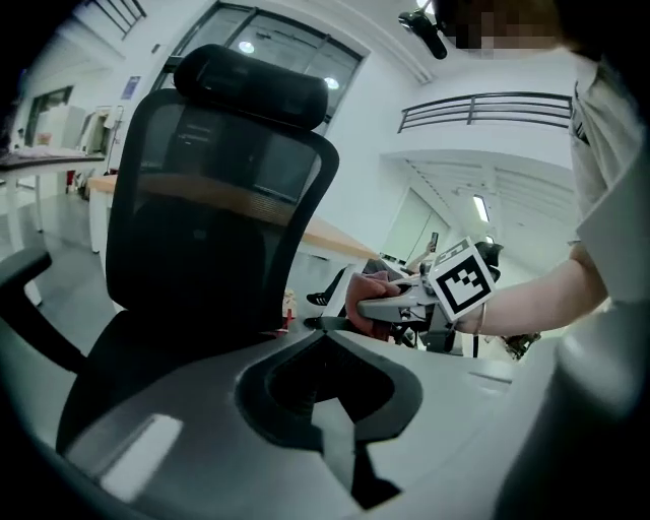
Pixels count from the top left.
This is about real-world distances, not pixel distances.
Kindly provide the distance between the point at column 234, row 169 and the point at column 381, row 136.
3.438m
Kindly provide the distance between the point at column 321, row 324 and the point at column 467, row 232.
6.781m
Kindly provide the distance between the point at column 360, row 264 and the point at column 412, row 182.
3.829m
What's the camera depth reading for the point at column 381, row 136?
2.515m
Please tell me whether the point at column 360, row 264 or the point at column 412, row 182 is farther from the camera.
the point at column 412, row 182
